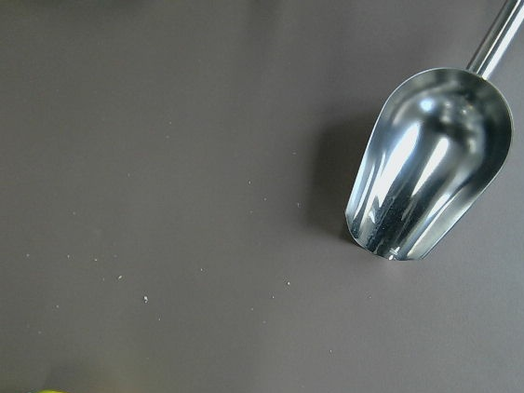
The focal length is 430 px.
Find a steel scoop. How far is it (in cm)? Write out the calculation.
Location: (439, 142)
Endpoints: (385, 102), (508, 147)
Size in pixels = sqrt((508 - 385)**2 + (147 - 102)**2) = 131 px
True size ~ 9.5 cm
Distance = focal length * true size / size in pixels = 430 * 9.5 / 131 = 31.2 cm
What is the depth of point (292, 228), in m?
0.349
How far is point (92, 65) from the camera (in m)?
0.364
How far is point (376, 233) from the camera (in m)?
0.335
